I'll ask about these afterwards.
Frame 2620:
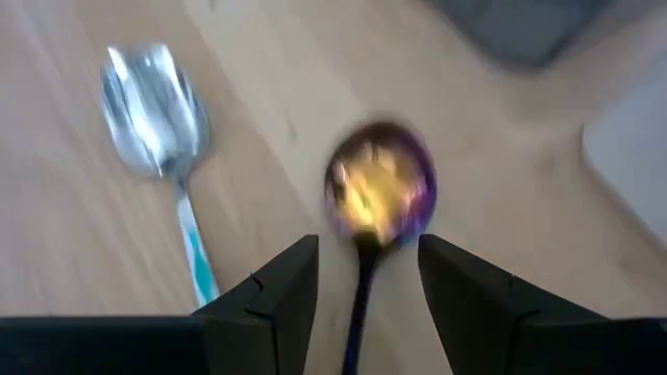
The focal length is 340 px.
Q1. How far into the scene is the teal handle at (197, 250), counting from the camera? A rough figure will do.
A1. Approx. 0.12 meters

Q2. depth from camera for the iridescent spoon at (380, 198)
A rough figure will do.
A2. Approx. 0.12 meters

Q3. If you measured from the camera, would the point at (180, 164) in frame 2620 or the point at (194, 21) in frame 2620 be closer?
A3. The point at (180, 164) in frame 2620

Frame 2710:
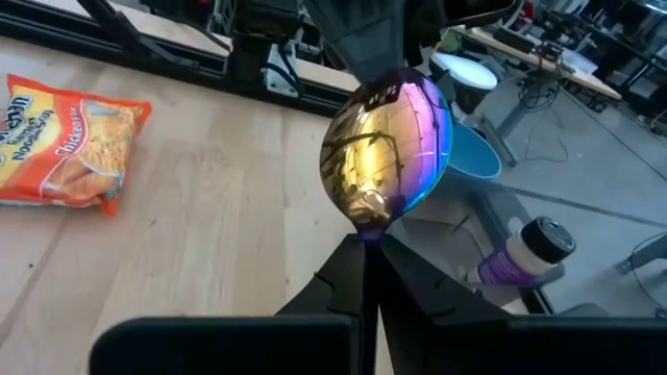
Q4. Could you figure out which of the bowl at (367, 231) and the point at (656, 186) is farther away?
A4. The point at (656, 186)

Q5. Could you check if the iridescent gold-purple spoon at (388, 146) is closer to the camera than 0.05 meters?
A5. No

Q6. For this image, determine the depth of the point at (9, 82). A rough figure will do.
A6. Approx. 0.31 meters

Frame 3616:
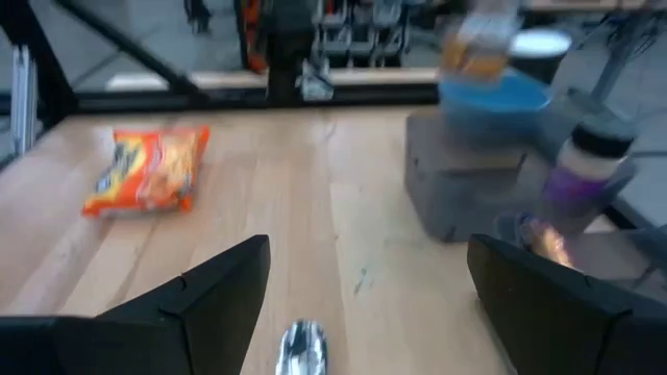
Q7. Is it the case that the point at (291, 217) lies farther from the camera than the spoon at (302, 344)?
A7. Yes

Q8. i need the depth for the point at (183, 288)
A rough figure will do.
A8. Approx. 0.07 meters

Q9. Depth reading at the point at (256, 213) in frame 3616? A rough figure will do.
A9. Approx. 0.37 meters

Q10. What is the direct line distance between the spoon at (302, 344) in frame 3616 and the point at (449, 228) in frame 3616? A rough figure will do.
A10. Approx. 0.18 meters

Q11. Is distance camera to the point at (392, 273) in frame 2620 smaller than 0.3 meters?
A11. Yes

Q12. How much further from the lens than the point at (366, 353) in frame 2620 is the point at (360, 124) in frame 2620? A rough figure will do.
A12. Approx. 0.03 meters

